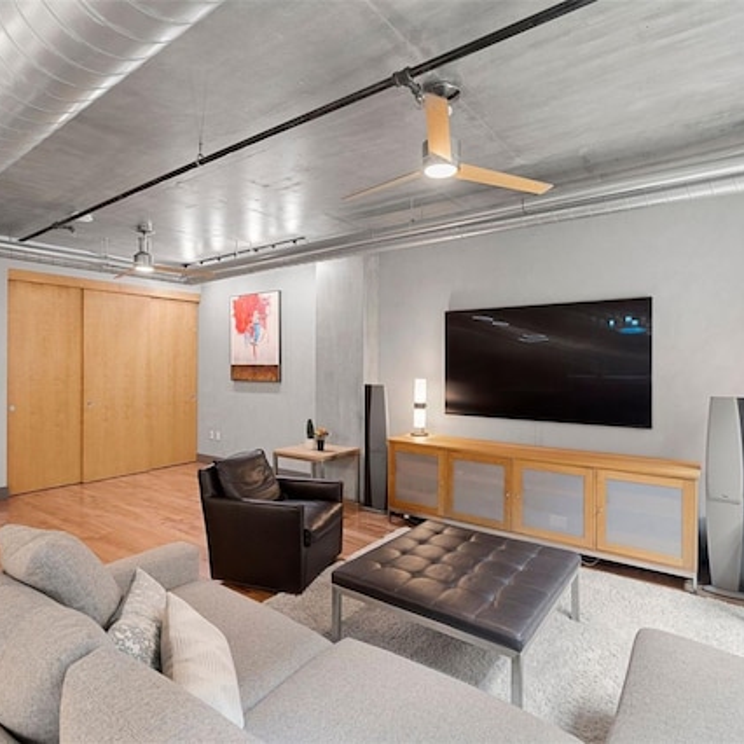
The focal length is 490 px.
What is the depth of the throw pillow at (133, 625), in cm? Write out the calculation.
Endpoints: (138, 568), (138, 661)
Physical size ≈ 27.1 cm
Apparent size = 661 − 568 = 93 px
Depth = focal length × physical size / apparent size = 490 × 27.1 / 93 = 142.8 cm
